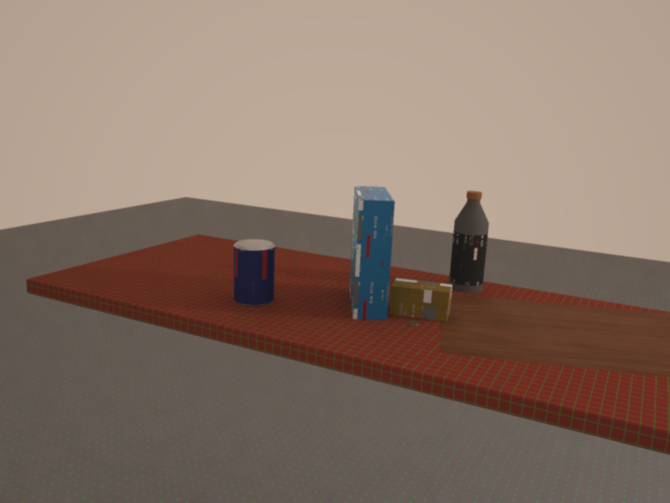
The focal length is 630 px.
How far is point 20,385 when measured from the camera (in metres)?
2.492

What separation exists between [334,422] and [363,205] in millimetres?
1438

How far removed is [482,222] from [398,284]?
0.821 feet

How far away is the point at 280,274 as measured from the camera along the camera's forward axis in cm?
135.6

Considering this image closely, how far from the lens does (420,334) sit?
41.10 inches

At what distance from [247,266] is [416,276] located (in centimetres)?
42.9

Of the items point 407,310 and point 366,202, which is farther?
point 407,310

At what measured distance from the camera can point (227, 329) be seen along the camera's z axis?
3.411 ft

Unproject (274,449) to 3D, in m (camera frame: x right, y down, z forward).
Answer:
(-0.202, 0.660, 2.116)

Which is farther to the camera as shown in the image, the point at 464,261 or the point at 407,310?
the point at 464,261

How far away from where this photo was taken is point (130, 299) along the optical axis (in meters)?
1.152

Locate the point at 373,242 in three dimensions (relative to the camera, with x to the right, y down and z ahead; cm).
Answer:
(6.6, -1.5, 106.8)

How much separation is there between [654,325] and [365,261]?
53.5 centimetres

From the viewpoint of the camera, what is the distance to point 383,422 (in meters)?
2.323

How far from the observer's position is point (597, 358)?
0.974m

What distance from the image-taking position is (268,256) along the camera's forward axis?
1.128 meters

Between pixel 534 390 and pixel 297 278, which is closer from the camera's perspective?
pixel 534 390
